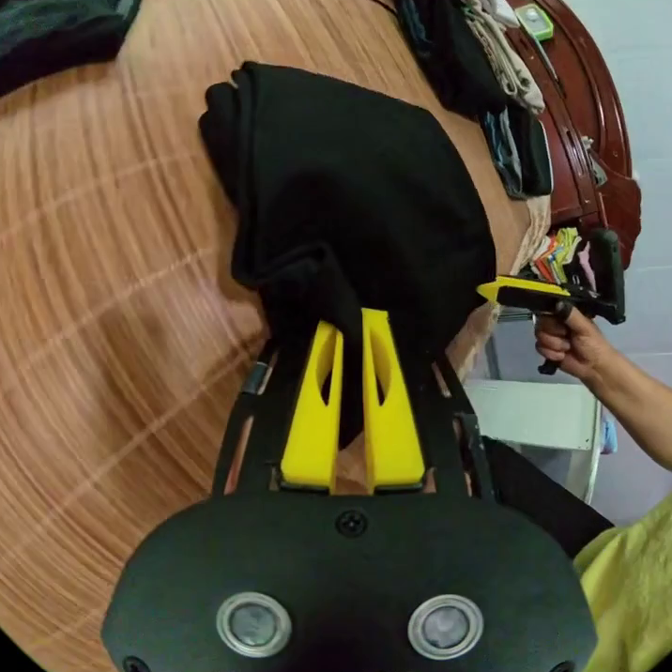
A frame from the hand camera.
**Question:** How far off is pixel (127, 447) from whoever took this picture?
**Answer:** ~4.5 inches

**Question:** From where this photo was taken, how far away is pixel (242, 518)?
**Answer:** ~1.9 inches

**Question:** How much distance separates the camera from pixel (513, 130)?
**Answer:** ~19.1 inches

